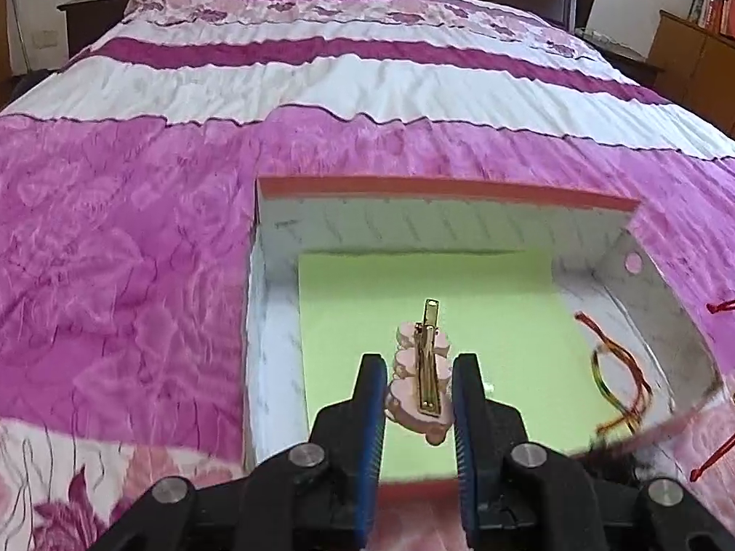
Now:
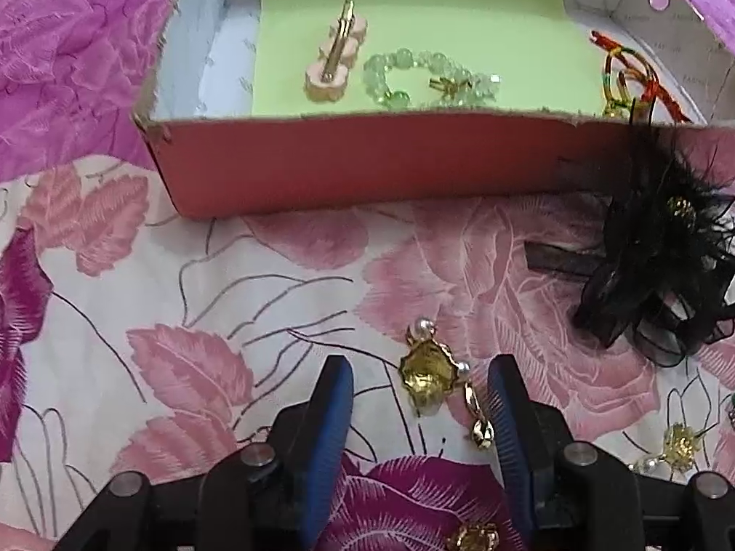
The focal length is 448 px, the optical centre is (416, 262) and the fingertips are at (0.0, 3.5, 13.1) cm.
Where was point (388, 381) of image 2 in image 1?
out of view
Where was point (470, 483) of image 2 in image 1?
out of view
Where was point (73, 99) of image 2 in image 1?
[140, 363]
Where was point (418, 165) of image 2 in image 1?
[440, 490]
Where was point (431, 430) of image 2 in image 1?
out of view
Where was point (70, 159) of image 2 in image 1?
[161, 443]
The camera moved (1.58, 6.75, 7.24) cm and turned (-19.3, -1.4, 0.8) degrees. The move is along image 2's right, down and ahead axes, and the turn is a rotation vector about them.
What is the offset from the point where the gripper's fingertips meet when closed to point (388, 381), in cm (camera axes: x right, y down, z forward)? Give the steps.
In image 1: out of view, so can't triangulate
Depth by eye ≈ 12.7 cm
Right of the camera = (x - centre x) · depth / focal length = (388 - 416) · 12.7 / 448 = -0.8 cm
Down from the camera = (y - centre y) · depth / focal length = (381 - 262) · 12.7 / 448 = 3.4 cm
From the fingertips = (right, down, depth) - fingertips = (-0.8, 3.4, 12.7) - (0.0, 3.5, 13.1) = (-0.8, -0.1, -0.4) cm
Is that point where the fingertips would close? yes
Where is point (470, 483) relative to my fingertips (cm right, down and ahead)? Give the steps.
In image 1: out of view, so can't triangulate
Depth by eye ≈ 11.5 cm
Right of the camera ≈ 1.5 cm
Down from the camera ≈ 6.3 cm
From the fingertips = (right, down, depth) - fingertips = (1.5, 6.3, 11.5) - (0.0, 3.5, 13.1) = (1.5, 2.8, -1.6) cm
Is that point where the fingertips would close? no
